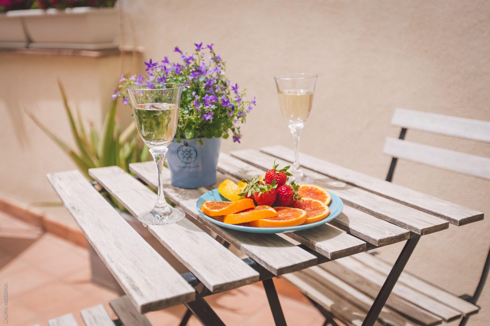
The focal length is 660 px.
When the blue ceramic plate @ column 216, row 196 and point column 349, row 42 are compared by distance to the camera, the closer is the blue ceramic plate @ column 216, row 196.
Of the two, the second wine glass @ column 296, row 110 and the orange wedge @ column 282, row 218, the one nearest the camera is the orange wedge.
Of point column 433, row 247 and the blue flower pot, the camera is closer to the blue flower pot.
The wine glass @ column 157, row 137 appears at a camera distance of 97.0 cm.
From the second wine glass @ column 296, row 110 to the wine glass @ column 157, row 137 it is 27.3 cm.
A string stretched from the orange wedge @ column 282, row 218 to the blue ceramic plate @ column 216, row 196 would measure 16.1 cm.
